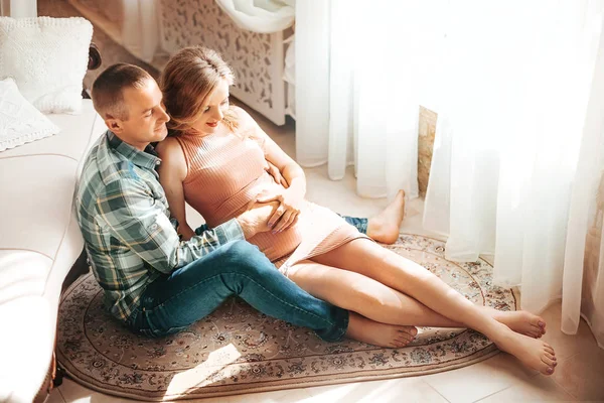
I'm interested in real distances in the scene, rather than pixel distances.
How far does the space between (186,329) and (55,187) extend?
595mm

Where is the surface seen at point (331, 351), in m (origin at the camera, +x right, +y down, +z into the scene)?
(0.09, 0.44, 2.01)

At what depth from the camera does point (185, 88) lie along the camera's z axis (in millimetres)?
1875

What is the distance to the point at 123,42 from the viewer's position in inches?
169

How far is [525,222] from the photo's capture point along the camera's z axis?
6.87 feet

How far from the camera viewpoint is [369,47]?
2660mm

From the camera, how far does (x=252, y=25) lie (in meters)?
3.13

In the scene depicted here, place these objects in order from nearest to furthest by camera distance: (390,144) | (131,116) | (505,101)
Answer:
(131,116)
(505,101)
(390,144)

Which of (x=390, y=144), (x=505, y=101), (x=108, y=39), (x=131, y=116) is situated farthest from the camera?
(x=108, y=39)

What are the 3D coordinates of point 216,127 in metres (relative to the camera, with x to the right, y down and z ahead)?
(-0.26, -0.22, 2.04)

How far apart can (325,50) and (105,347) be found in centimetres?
160

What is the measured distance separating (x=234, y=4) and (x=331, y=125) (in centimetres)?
81

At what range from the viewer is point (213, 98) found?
1.89 metres

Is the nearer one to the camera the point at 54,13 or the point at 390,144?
the point at 390,144

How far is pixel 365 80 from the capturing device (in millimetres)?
2715

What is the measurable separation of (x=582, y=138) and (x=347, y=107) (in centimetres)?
127

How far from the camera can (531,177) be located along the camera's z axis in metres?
2.07

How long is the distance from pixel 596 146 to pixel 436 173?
2.50 feet

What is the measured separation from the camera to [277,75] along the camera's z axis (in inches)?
130

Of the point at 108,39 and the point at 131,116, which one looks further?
the point at 108,39

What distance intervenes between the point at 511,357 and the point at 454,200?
626mm

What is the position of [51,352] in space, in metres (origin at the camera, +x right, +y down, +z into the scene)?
(-0.61, 0.37, 1.67)

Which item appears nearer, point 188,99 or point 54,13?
point 188,99
